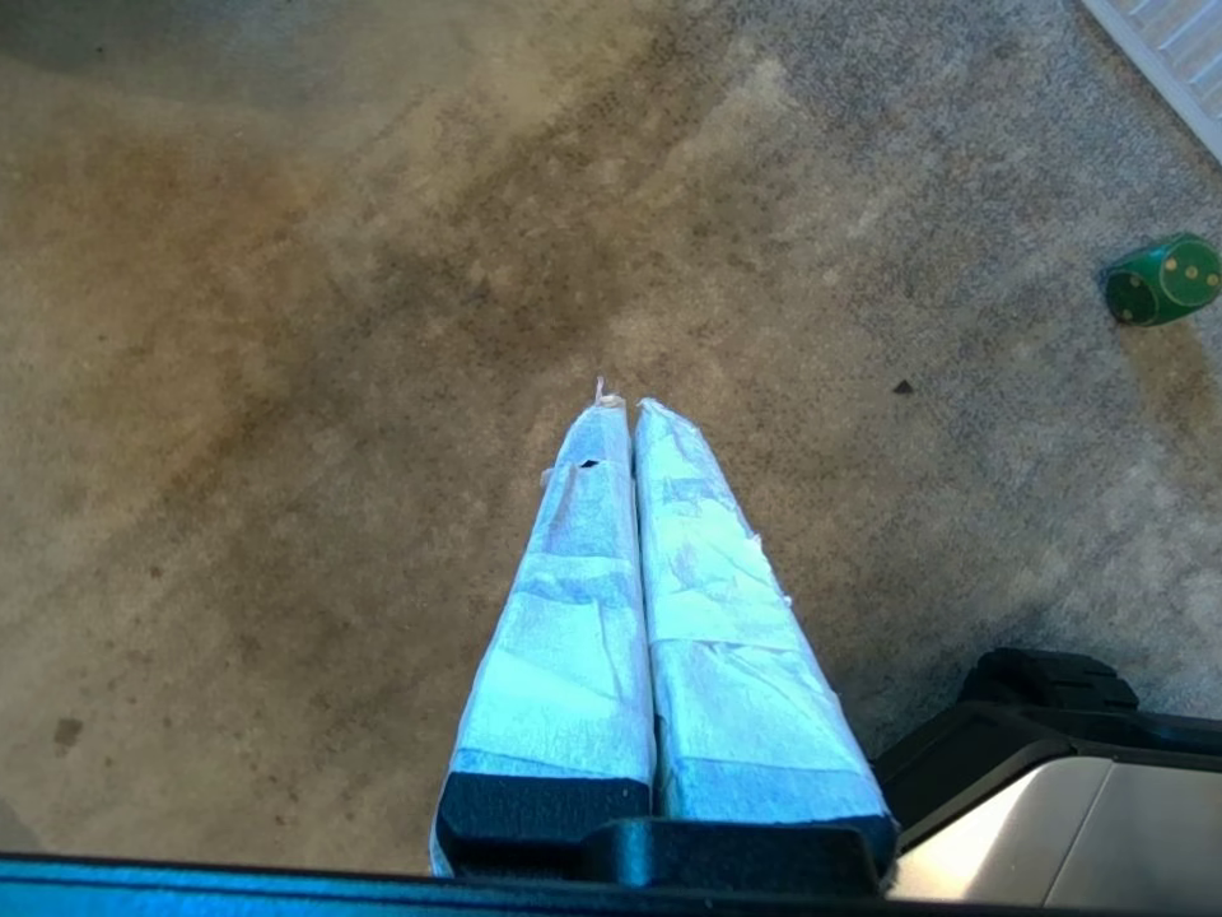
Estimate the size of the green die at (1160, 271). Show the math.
Real span ≈ 5.2 cm
Opposite edges: (1149, 246), (1180, 318)
Apparent span = √((1180 − 1149)² + (318 − 246)²) = 78 px
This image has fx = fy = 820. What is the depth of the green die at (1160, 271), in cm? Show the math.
Depth = focal length × real span ÷ apparent span = 820 × 5.2 ÷ 78 = 54.7 cm
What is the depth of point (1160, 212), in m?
0.592
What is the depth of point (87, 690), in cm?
60.4
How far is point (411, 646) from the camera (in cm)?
60.2
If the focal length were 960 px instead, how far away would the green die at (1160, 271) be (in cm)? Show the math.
Depth = focal length × real span ÷ apparent span = 960 × 5.2 ÷ 78 = 64.0 cm
